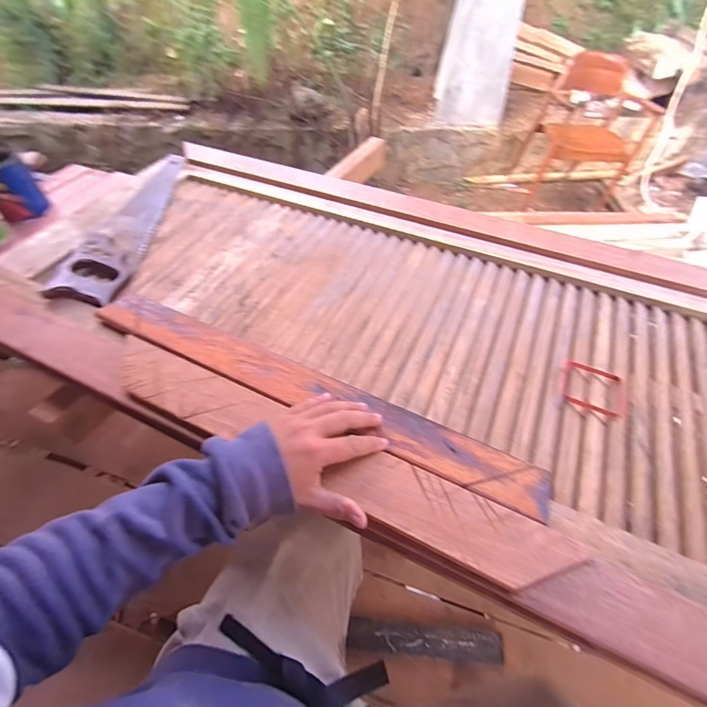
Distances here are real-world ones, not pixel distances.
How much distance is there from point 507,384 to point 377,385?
172mm

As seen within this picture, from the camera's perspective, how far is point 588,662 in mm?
648

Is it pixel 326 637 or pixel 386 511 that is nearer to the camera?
pixel 386 511

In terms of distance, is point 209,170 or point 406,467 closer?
point 406,467

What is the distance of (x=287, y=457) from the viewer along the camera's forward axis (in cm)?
34.7

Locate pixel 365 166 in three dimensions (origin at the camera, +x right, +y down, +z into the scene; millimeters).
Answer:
(33, -498, 991)

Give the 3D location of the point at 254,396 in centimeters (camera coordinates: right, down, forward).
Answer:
(-11.8, 5.0, 44.0)

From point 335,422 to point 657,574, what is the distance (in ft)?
1.076

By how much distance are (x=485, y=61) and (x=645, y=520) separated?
2.707 m

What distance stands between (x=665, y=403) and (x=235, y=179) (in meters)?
0.861

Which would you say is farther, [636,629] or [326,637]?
[326,637]

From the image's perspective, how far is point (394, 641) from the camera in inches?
27.42

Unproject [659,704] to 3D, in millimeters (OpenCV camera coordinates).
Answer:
(477, 548, 580)

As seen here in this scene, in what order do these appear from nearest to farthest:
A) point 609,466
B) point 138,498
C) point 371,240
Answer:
point 138,498 < point 609,466 < point 371,240

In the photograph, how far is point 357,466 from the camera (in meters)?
0.385

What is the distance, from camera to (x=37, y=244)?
0.659 metres

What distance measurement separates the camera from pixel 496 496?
0.368m

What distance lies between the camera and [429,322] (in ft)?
1.820

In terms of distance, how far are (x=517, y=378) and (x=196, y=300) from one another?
491 mm

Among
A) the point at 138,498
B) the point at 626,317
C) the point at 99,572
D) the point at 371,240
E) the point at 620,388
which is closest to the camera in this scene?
the point at 99,572

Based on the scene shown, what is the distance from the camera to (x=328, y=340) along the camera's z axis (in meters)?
0.538

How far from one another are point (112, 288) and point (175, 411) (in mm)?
286

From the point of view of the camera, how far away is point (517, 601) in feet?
1.075
